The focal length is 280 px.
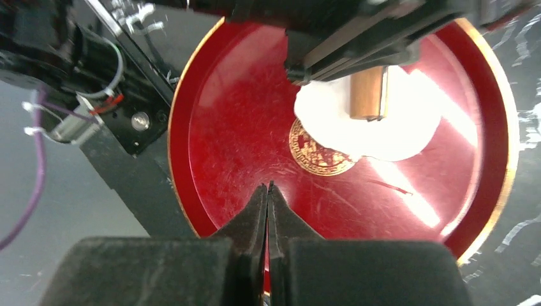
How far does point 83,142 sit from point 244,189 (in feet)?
0.647

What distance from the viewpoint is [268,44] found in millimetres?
282

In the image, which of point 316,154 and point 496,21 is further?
point 316,154

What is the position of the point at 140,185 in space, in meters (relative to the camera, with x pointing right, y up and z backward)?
(-0.142, -0.033, -0.298)

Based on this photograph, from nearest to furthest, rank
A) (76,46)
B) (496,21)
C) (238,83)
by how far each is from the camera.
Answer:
(496,21), (76,46), (238,83)

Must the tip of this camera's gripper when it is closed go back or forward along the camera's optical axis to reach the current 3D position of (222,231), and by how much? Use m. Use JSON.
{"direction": "back", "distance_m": 0.064}

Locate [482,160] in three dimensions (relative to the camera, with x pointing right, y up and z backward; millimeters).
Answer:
(188, -5, -243)

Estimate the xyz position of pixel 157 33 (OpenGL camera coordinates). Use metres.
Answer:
(-0.127, 0.137, -0.307)

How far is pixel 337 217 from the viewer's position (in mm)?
262

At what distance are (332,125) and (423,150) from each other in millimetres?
85

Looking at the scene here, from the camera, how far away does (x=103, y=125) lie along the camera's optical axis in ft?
1.014

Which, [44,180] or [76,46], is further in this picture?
[44,180]

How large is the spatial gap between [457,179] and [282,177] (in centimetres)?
15.8

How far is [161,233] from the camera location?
29.1cm

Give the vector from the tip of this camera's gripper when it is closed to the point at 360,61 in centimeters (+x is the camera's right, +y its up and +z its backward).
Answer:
(5.9, 7.1, -0.7)

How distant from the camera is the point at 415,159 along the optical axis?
0.831 feet

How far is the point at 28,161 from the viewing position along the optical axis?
1.056 feet

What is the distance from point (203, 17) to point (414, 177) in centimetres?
27.0

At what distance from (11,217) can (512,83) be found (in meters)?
0.548

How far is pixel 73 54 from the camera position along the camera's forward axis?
22.3 cm

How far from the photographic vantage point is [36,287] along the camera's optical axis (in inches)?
12.27

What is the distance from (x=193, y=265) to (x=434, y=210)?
27.0 cm

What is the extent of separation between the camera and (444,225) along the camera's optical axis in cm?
24.7

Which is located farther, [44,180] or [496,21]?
[44,180]

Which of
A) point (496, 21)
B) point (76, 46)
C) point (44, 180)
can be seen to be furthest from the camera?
point (44, 180)

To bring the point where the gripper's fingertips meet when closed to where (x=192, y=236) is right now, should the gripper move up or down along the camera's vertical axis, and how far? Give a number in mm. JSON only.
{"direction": "down", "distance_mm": 65}

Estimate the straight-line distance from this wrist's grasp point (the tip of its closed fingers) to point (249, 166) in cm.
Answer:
12.9
